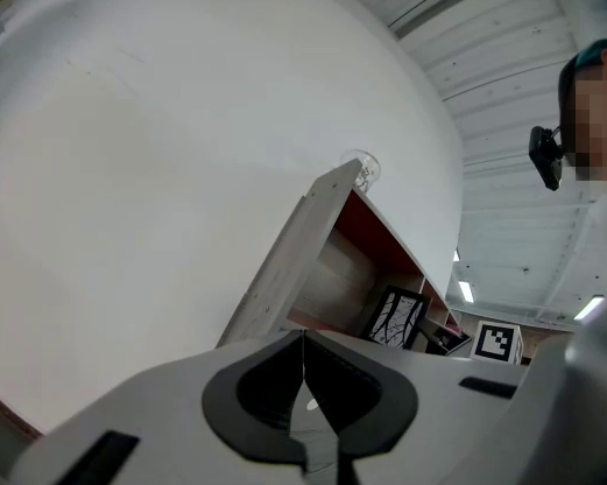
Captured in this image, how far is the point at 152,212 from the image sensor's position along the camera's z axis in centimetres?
22.8

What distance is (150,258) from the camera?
227mm

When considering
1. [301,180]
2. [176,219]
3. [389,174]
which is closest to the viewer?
[176,219]

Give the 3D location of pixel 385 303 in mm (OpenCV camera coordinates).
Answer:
(196, 146, 387)

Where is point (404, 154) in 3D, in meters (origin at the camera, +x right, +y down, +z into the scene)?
(0.375, -0.329, 0.567)

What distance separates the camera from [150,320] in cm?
22.1

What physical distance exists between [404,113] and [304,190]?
656mm

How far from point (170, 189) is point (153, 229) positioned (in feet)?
0.229

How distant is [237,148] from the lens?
0.293 meters

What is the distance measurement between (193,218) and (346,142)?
1.311ft

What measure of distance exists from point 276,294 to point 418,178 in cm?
71.0

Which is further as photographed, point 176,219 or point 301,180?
point 301,180

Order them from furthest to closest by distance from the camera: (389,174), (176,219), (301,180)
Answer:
(389,174), (301,180), (176,219)

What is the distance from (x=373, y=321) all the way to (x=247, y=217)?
0.360m

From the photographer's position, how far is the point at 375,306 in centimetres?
43.3

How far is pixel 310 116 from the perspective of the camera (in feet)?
1.211

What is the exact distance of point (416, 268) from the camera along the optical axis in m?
0.364

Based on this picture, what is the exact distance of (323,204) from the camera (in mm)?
267

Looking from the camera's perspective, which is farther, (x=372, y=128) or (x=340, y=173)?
(x=372, y=128)

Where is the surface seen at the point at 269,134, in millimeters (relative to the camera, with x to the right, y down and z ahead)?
(-68, -218, 322)

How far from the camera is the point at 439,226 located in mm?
723

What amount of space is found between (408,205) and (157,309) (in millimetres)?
735

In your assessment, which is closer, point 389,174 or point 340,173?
point 340,173
